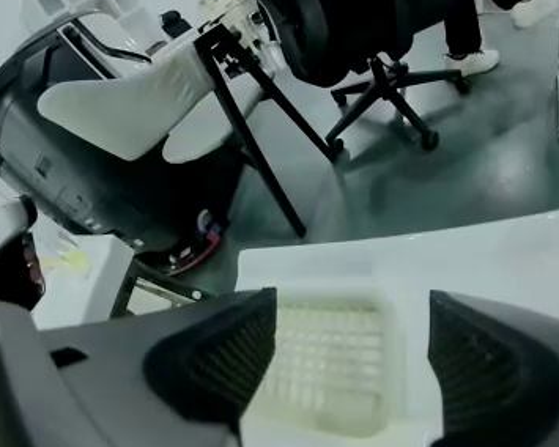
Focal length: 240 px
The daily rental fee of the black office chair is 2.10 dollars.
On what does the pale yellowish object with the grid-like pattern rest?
On the white surface
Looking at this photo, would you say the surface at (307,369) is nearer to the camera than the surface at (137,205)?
yes
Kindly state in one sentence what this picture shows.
The picture shows a gripper with dark ribbed fingers above a white surface bearing a pale gridded object, with an office chair and other items on a greenish floor beyond.
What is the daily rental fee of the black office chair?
2.10 dollars
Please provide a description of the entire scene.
Two dark, ribbed gripper fingers extend into the foreground above a white surface, where a blurred, pale yellowish object with a grid-like pattern lies between them. Beyond the surface, a black wheeled office chair stands on a glossy greenish floor, with a person's white shoe visible near the top right. To the left are smooth white curved forms, black angled supports and a large black object.
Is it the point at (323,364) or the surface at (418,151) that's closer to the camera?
the point at (323,364)
